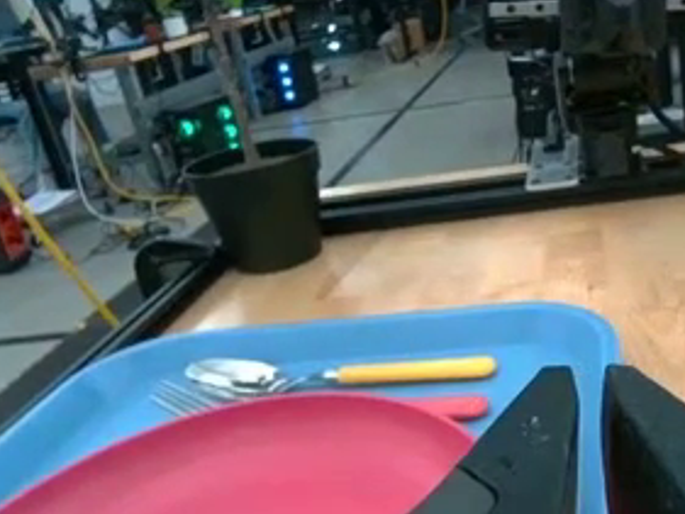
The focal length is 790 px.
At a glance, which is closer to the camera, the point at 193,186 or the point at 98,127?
the point at 193,186

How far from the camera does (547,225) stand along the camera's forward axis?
694mm

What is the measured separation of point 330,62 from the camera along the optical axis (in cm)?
608.6

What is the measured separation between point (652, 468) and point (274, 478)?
1.161ft

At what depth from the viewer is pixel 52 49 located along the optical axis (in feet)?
14.019

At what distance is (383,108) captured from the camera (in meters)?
5.244

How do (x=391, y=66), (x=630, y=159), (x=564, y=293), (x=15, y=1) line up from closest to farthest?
(x=564, y=293)
(x=630, y=159)
(x=15, y=1)
(x=391, y=66)

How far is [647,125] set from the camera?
0.784 metres

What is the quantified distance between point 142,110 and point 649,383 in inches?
194.36

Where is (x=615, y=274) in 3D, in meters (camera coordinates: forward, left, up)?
(0.562, -0.202, -0.012)

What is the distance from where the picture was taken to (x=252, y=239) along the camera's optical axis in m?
0.732

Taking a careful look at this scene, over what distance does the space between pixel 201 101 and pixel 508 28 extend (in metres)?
4.484

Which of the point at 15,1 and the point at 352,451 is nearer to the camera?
the point at 352,451

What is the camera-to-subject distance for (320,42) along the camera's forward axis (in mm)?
6011

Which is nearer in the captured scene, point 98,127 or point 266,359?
point 266,359

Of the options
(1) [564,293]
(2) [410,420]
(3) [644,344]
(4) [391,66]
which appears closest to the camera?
(2) [410,420]

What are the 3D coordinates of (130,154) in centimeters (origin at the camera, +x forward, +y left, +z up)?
(507.6, 121.9, 60.5)

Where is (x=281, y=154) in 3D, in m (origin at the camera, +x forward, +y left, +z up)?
(0.771, 0.053, 0.096)

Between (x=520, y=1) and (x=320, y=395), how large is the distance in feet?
1.055

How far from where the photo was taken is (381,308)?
1.998 ft

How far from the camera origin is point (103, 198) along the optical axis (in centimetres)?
488.0

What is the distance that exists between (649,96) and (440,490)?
2.265 ft

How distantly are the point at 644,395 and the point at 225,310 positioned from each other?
0.606 metres
